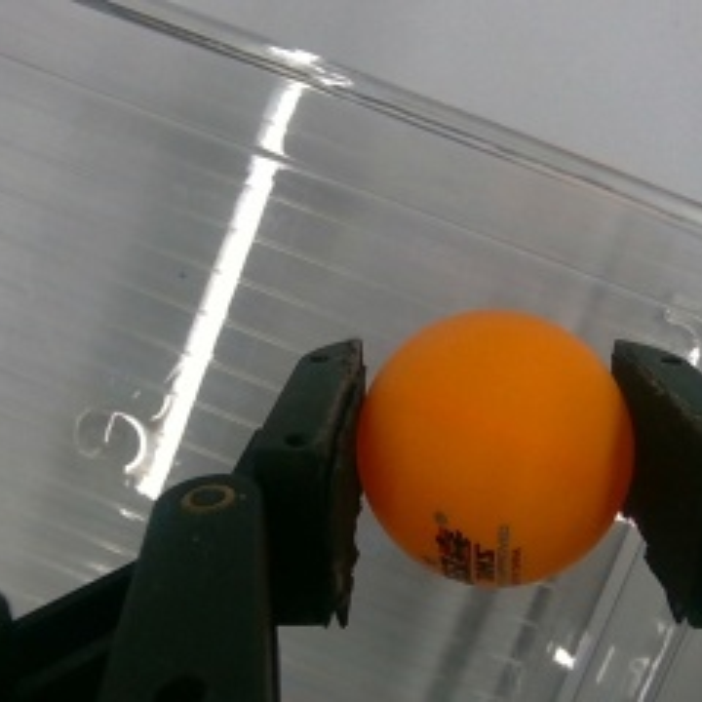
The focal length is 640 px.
range to the orange ball (inches): 3
